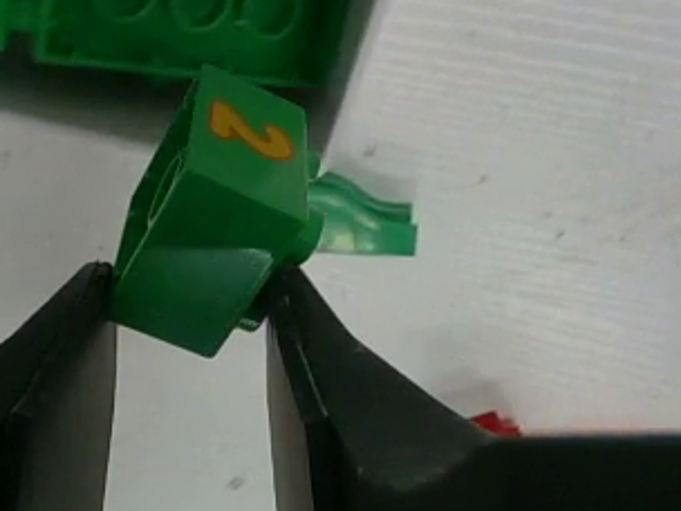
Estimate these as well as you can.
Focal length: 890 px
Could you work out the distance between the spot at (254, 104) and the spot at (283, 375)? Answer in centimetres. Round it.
5 centimetres.

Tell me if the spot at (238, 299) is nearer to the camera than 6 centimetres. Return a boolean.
False

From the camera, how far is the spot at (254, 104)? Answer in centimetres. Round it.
14 centimetres.

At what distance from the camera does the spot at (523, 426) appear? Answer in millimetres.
291 millimetres.

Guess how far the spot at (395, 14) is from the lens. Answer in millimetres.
232 millimetres.

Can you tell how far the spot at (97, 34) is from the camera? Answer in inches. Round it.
7 inches.

